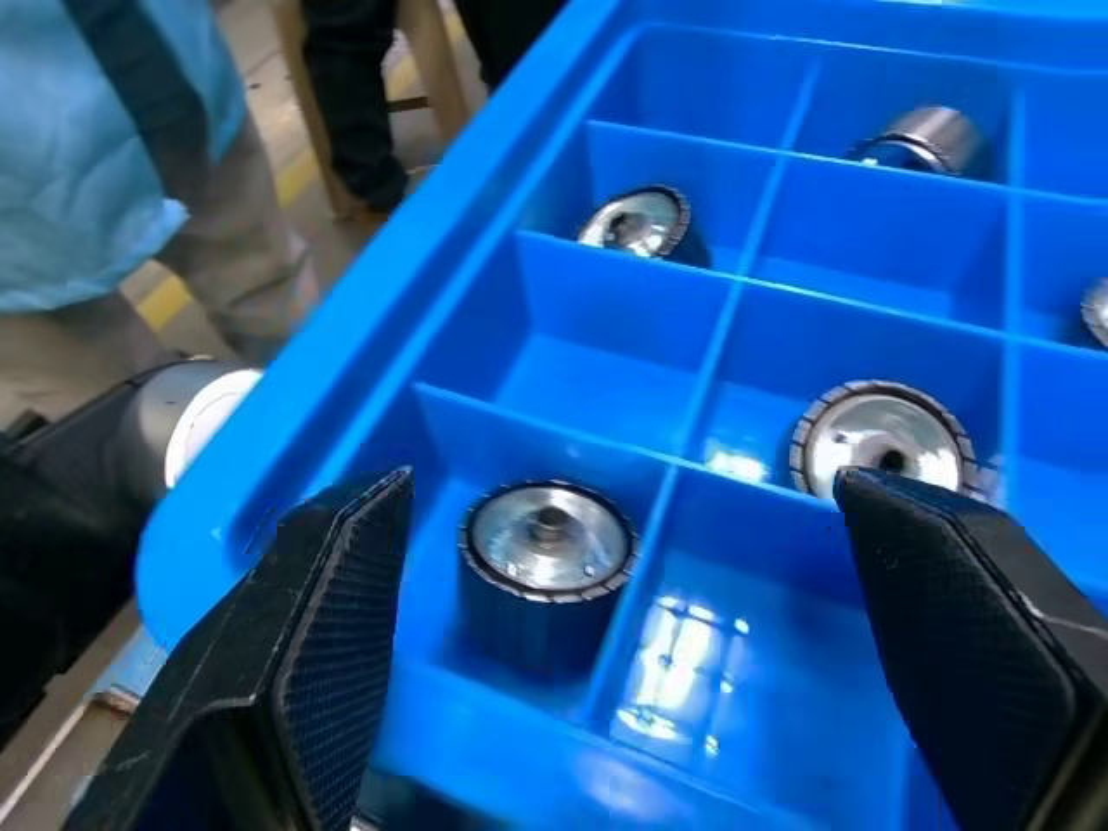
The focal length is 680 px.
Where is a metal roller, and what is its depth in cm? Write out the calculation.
Position in the image: (883, 425)
Opposite edges: (792, 442), (965, 433)
Size in the image = √((965 − 792)² + (442 − 433)²) = 173 px
Real size ≈ 3.3 cm
Depth = focal length × real size ÷ size in the image = 680 × 3.3 ÷ 173 = 13.0 cm
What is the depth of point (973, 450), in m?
0.136
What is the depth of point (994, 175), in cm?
18.2
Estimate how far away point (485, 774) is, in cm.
8.6
